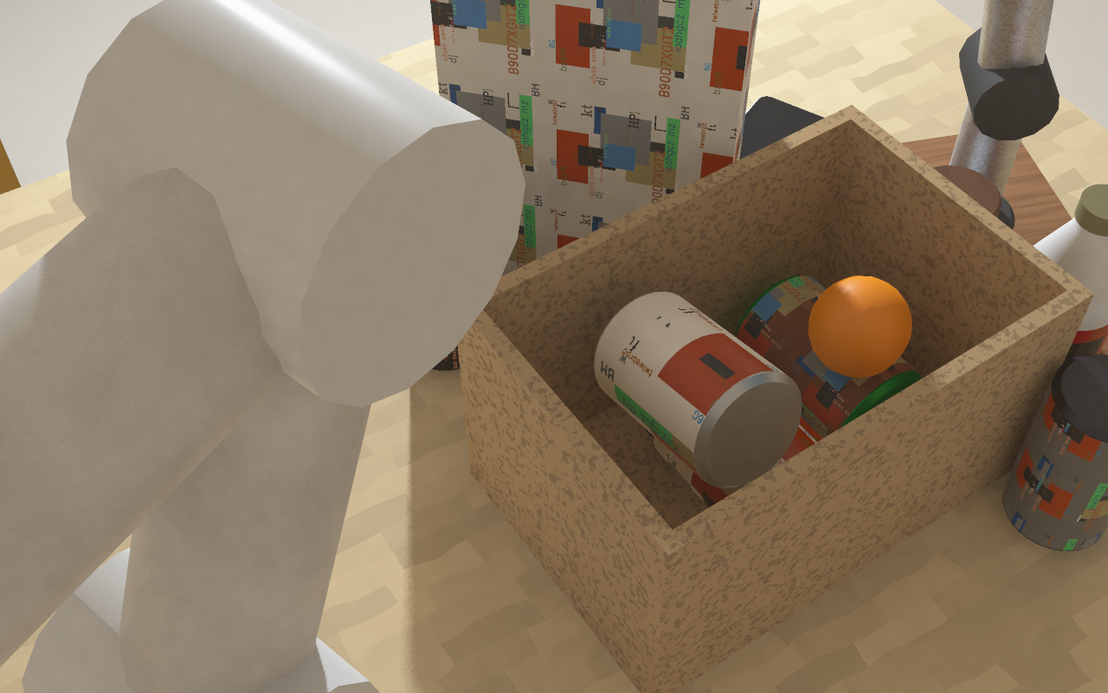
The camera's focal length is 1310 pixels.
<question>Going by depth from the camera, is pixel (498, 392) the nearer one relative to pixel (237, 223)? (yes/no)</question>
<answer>No</answer>
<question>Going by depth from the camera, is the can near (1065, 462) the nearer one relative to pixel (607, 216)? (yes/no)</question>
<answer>Yes</answer>
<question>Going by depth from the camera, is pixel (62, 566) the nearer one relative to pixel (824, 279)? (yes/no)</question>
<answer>Yes</answer>
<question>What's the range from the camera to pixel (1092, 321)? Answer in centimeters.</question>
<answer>78.5</answer>
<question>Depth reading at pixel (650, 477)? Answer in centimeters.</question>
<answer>85.9</answer>
